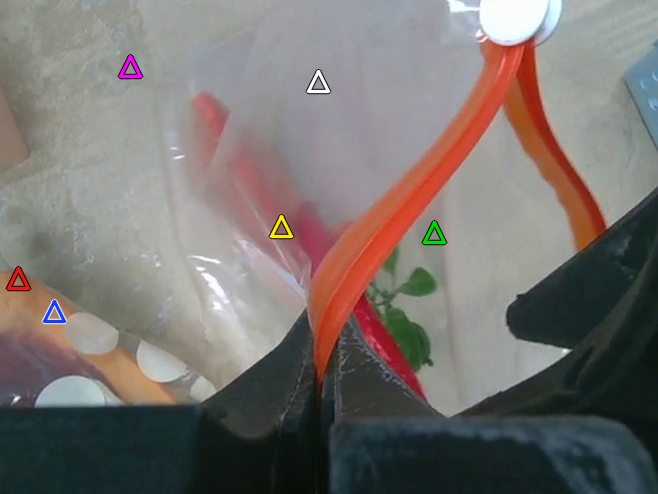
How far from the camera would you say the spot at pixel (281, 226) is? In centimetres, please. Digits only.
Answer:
35.0
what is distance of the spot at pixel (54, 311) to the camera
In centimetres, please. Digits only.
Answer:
28.6
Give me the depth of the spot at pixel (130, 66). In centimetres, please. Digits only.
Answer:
36.3
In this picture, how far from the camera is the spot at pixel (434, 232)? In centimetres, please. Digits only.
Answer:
35.0
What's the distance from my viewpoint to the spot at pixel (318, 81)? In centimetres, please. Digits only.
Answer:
35.8
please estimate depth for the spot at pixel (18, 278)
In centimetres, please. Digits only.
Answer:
28.5
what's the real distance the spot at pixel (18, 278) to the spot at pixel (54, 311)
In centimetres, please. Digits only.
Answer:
2.6
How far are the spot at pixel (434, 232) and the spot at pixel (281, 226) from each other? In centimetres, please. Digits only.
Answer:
10.3
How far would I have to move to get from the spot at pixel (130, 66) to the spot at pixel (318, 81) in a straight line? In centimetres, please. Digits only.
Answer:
13.1
